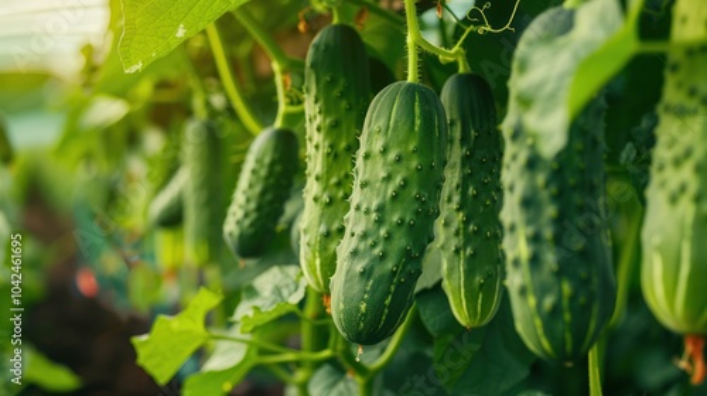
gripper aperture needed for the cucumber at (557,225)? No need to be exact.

Approximately 4 cm.

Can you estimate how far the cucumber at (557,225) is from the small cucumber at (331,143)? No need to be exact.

Approximately 14 cm.

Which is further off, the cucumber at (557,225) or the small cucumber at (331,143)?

The small cucumber.

